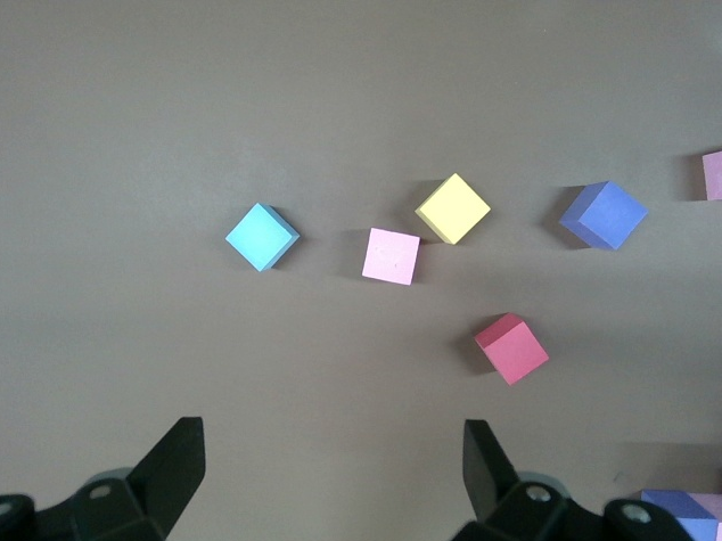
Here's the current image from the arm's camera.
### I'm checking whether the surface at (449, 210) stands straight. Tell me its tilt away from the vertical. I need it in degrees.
89

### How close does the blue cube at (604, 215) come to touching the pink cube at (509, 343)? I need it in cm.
12.6

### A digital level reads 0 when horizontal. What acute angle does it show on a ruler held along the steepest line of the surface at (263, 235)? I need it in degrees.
1

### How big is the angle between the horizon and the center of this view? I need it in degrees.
84

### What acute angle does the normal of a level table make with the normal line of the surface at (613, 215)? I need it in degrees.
1

